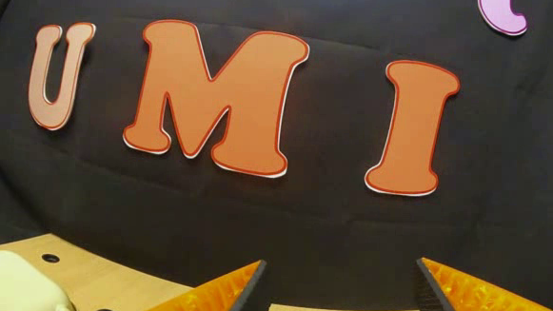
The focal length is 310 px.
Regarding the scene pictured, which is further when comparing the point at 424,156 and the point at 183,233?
the point at 183,233

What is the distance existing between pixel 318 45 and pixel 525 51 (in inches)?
18.57

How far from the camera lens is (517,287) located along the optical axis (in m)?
0.530

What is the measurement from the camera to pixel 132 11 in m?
0.558

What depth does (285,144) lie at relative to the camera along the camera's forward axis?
546 millimetres

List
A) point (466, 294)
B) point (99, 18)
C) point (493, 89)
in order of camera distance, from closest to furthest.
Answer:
point (466, 294) < point (493, 89) < point (99, 18)

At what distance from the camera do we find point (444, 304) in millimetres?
90

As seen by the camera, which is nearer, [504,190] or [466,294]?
[466,294]

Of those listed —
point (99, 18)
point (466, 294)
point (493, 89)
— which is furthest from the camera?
point (99, 18)

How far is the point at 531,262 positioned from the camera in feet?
1.692

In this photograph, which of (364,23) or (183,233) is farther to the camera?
(183,233)

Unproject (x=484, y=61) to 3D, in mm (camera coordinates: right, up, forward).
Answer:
(418, 216, 486)

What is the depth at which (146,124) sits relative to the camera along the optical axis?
565mm

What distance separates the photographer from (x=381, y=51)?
1.674ft

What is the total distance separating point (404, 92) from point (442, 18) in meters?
0.207

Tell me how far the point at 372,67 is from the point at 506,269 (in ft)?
2.068

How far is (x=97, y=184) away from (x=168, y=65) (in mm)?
343

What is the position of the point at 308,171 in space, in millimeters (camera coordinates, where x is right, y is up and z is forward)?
(58, -34, 551)

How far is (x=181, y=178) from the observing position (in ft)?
1.899

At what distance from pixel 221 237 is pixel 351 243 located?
10.29 inches

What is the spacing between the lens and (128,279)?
61.9 centimetres

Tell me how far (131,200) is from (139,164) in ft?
0.315

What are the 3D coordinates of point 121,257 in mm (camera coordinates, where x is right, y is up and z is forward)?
(-396, -287, 648)
